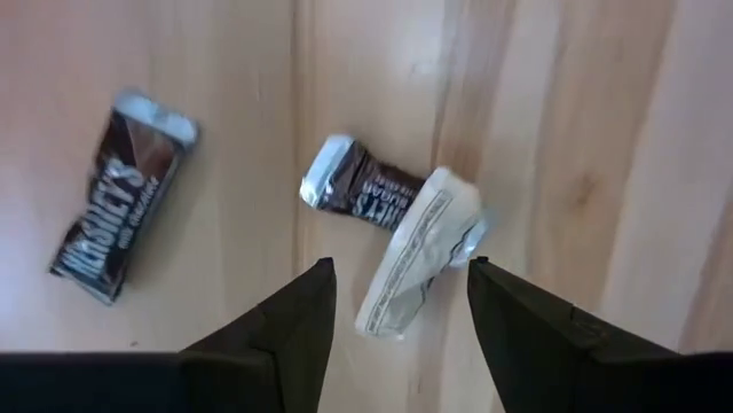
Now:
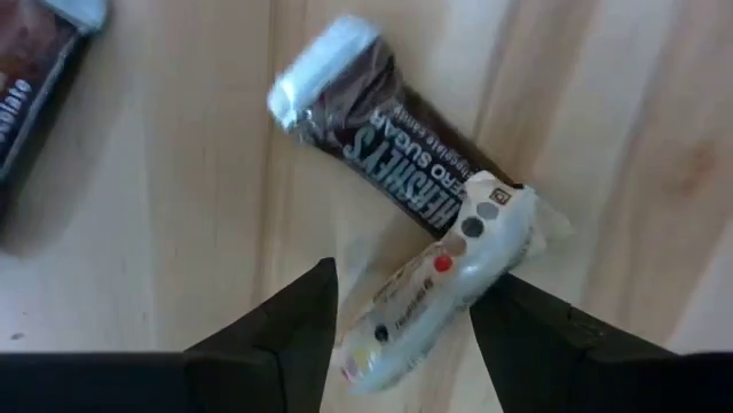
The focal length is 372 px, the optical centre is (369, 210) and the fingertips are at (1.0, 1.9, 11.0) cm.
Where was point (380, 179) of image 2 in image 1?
[376, 219]
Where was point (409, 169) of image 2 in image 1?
[395, 211]
